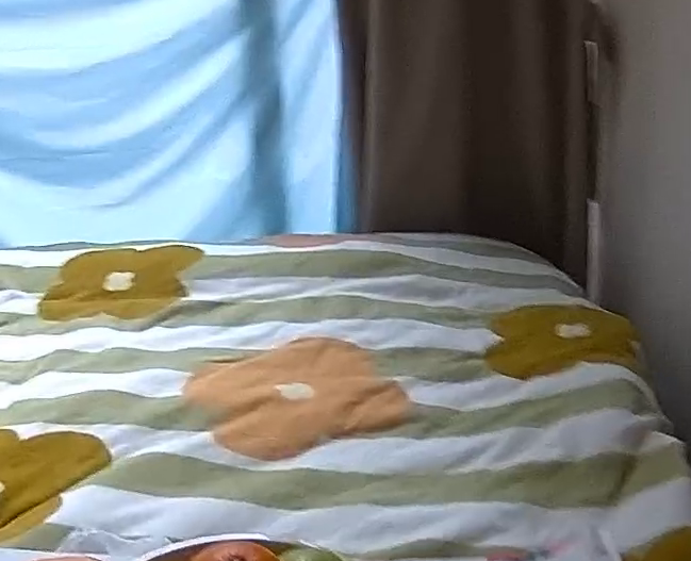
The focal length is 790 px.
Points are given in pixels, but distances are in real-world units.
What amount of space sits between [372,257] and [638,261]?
48.8 cm

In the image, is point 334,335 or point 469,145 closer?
point 334,335

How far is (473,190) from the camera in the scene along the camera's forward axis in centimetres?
162.7

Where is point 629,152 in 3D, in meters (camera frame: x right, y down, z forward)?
(0.523, -0.243, 1.379)

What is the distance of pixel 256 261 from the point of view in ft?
4.522

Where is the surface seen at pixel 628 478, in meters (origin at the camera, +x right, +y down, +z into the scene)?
(0.326, 0.209, 0.838)

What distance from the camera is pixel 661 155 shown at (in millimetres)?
1257

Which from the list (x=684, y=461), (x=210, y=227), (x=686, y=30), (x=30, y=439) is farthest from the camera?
(x=210, y=227)

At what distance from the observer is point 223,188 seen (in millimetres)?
1758

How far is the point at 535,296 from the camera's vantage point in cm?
130.9

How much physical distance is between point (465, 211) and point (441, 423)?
0.752 metres

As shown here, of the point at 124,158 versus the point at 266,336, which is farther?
the point at 124,158

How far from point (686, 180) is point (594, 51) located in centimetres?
37.4

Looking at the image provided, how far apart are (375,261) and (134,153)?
2.162ft

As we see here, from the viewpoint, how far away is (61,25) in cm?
159.0

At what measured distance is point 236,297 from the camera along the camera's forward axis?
1271 mm

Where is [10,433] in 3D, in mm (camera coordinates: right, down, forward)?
(-424, 190, 932)

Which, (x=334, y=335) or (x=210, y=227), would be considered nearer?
(x=334, y=335)

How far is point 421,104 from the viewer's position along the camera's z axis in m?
1.537

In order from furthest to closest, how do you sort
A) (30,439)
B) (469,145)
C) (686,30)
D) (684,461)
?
1. (469,145)
2. (686,30)
3. (30,439)
4. (684,461)

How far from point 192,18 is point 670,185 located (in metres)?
1.011

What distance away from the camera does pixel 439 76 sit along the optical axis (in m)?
1.511

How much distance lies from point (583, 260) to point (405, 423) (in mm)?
777
